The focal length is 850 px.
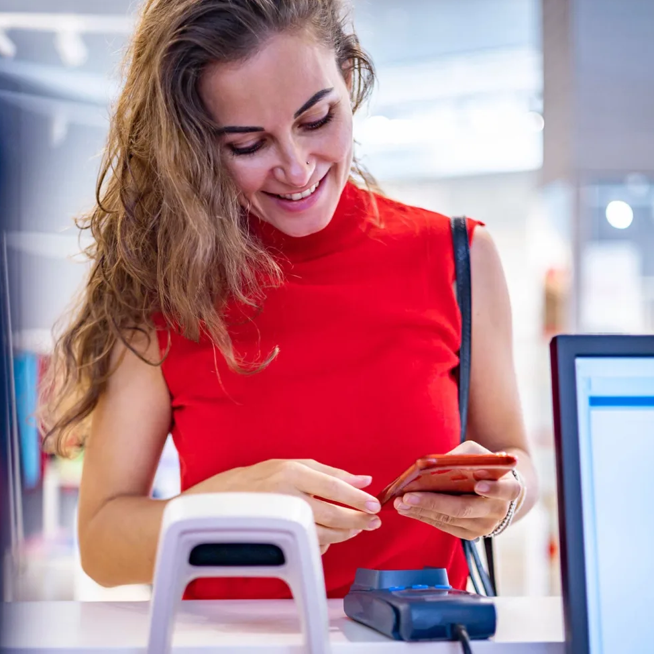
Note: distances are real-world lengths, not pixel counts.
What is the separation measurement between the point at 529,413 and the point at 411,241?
3.80 m

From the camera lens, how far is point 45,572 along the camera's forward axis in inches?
114

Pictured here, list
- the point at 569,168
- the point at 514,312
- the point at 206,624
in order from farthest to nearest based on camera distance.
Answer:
the point at 514,312 > the point at 569,168 > the point at 206,624

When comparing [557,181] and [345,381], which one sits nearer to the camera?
[345,381]

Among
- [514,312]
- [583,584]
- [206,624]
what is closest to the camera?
[583,584]

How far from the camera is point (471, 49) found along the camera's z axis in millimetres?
4518

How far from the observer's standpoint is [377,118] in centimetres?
501

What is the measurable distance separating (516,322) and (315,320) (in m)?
3.96

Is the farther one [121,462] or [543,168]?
[543,168]

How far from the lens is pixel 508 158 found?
5.06 meters

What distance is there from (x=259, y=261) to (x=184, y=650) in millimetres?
604

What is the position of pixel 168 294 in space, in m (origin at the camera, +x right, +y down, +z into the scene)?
(-0.21, -0.04, 1.14)

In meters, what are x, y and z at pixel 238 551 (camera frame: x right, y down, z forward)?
(-0.06, 0.15, 0.58)

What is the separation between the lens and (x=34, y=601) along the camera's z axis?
0.78 m

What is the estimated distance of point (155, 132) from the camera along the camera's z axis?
1.11 metres

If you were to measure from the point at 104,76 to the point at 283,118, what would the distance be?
3.62m

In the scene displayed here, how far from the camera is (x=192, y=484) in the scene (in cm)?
116

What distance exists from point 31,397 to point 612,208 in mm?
2438

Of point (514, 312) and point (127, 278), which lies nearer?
point (127, 278)

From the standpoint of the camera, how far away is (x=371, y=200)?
1293 mm

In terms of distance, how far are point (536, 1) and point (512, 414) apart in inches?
126

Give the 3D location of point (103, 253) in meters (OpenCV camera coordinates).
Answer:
(-0.31, -0.10, 1.19)

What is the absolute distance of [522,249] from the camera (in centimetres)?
509
